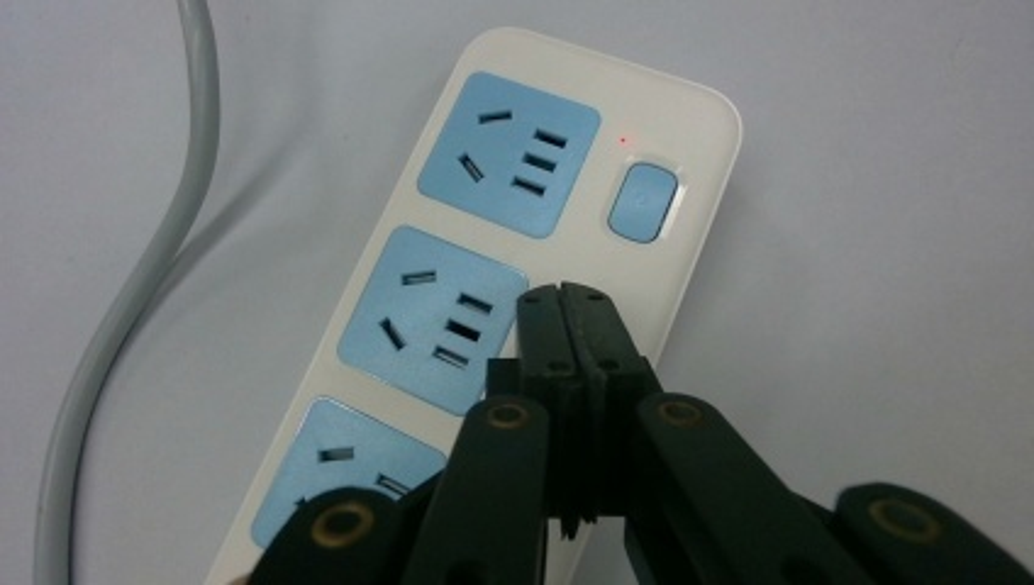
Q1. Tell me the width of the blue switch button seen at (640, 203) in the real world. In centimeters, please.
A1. 1.1 centimeters

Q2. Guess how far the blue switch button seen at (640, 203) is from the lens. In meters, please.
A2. 0.116 meters

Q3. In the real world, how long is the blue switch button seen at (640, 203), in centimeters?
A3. 1.7 centimeters

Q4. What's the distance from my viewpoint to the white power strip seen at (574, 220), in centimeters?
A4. 11.7 centimeters

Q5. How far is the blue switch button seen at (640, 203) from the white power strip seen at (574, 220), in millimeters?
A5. 15 millimeters

